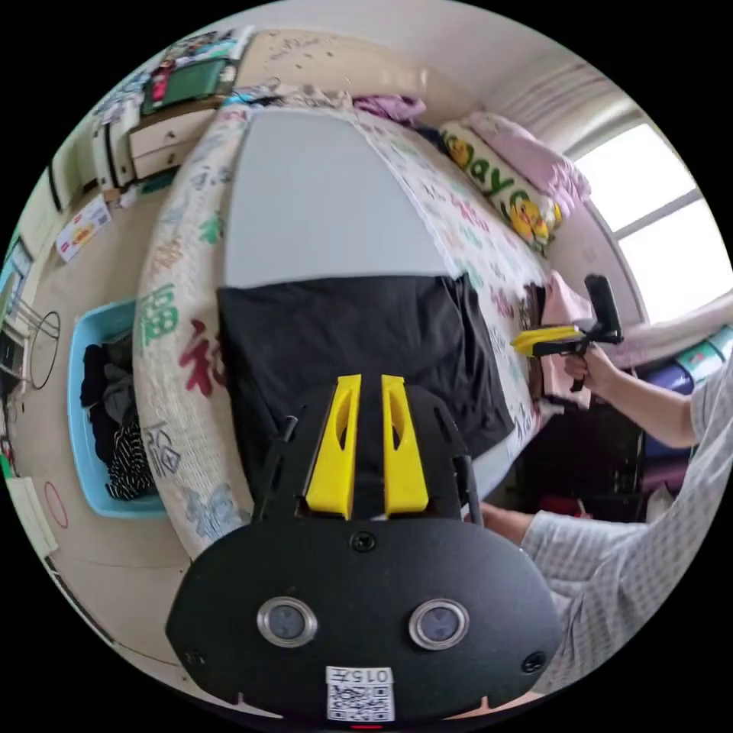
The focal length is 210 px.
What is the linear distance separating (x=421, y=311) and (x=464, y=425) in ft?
0.69

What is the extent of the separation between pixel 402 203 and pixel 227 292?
0.49 metres

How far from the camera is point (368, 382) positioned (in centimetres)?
28.6

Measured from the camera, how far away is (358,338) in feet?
0.97

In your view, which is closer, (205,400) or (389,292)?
(205,400)

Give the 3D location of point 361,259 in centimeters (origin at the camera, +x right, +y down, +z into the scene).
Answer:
(-1.5, -19.7, 34.1)

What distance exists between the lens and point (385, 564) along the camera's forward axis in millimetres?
40

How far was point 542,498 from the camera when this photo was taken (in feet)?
2.68

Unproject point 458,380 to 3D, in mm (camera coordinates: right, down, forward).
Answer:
(155, 12, 358)

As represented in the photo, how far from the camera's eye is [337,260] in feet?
1.05

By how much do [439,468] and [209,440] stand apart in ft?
0.84

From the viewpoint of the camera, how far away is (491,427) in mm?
373

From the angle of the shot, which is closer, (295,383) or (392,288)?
(295,383)

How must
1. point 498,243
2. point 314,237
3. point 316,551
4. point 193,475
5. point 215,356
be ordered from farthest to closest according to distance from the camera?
point 498,243
point 314,237
point 215,356
point 193,475
point 316,551

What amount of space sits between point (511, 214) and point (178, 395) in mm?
1439

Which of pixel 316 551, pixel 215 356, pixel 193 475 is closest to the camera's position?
pixel 316 551

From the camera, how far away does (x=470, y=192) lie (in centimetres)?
77.0

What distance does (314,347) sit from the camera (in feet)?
0.88

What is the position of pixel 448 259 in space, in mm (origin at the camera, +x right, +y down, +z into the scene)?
(194, -283, 465)

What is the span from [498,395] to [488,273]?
0.38 meters

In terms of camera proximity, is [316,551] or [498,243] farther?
[498,243]

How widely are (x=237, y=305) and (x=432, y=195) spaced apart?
712mm

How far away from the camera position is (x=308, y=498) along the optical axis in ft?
0.20
